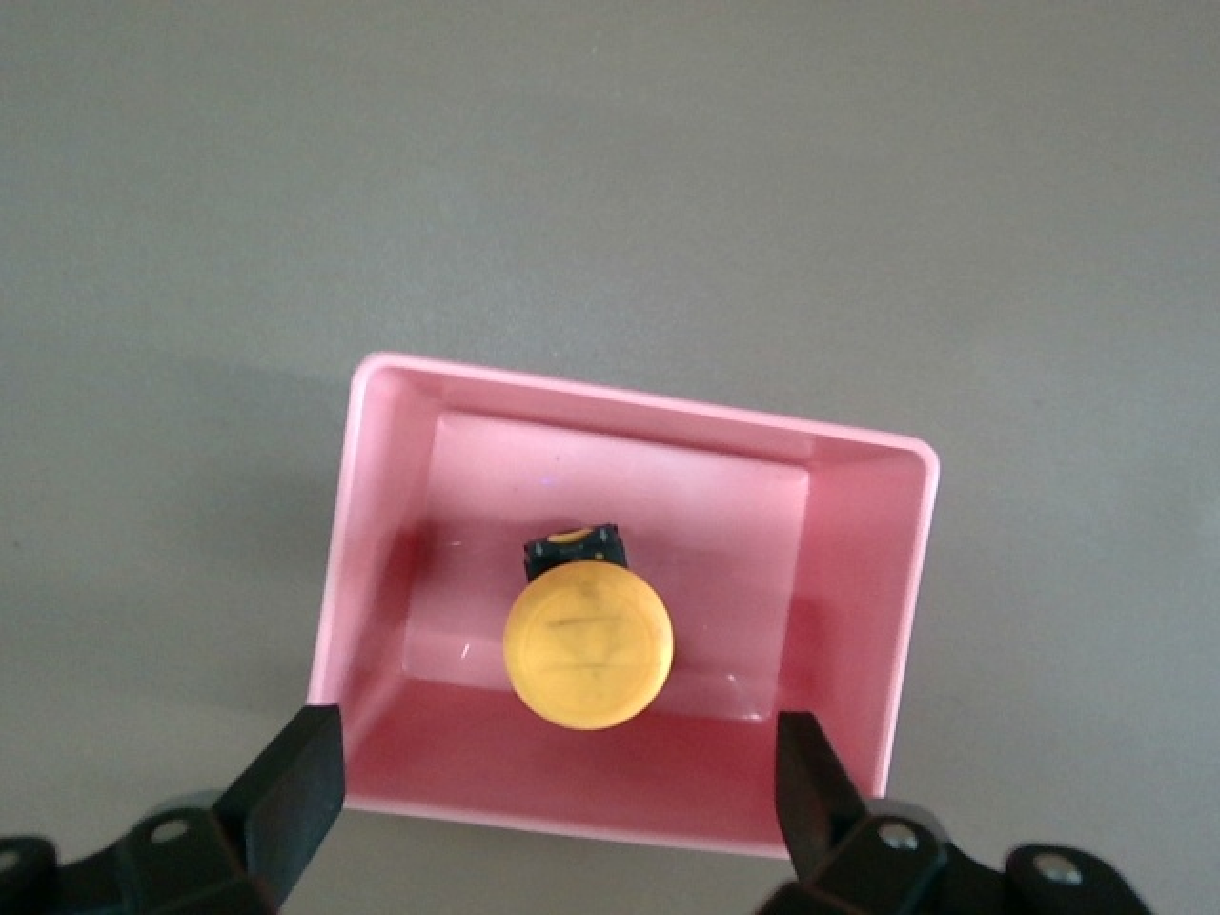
For a two-finger grasp, how wide is the object at x=588, y=650? Use a full sentence. -> A gripper closing on the object at x=588, y=650 needs an opening of about 3.8 centimeters.
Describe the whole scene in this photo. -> A pink rectangular bin sits on a plain grey surface, seen from above. Inside it is an object with a round yellow top and a black part sticking out from behind it. Two black gripper fingers reach in from the bottom corners of the view.
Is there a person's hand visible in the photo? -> No, there isn't.
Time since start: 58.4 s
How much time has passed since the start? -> 58.4 seconds
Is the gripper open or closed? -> The gripper is open, with its two fingers spread wide apart.
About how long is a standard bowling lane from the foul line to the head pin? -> 60 feet, about 18.3 metres
